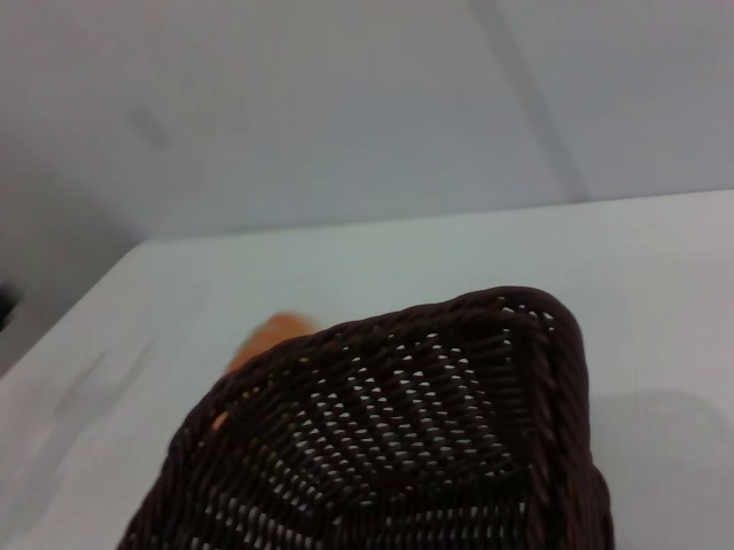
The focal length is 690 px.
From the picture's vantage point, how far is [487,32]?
0.472 metres

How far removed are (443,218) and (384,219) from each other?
6.9cm

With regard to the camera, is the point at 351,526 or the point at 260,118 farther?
the point at 260,118

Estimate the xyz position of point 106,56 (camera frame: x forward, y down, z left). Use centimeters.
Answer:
(64.4, -20.2, 24.7)

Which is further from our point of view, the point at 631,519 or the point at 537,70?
the point at 537,70

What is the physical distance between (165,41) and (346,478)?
0.404m

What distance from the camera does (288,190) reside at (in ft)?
2.238

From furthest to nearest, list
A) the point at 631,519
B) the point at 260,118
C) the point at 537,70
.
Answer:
1. the point at 260,118
2. the point at 537,70
3. the point at 631,519

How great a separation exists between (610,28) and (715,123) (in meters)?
0.098

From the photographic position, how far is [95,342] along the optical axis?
708 mm

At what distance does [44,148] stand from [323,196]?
1.163 ft

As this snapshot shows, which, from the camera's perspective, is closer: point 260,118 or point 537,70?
point 537,70

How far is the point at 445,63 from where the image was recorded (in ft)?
1.652

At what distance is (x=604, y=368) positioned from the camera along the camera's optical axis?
418 mm

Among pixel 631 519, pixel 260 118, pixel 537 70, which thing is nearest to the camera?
pixel 631 519

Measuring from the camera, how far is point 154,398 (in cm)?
57.1

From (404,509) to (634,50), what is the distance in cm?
31.7

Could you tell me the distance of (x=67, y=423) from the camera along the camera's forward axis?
60.7 centimetres

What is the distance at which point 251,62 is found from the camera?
57.6 cm

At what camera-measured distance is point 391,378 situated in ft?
1.232

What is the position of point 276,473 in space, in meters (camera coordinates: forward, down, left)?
(0.402, 0.114, 0.056)

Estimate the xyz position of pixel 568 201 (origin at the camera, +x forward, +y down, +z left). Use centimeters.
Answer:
(55.9, -6.1, -15.5)

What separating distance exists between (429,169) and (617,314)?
21.4 cm
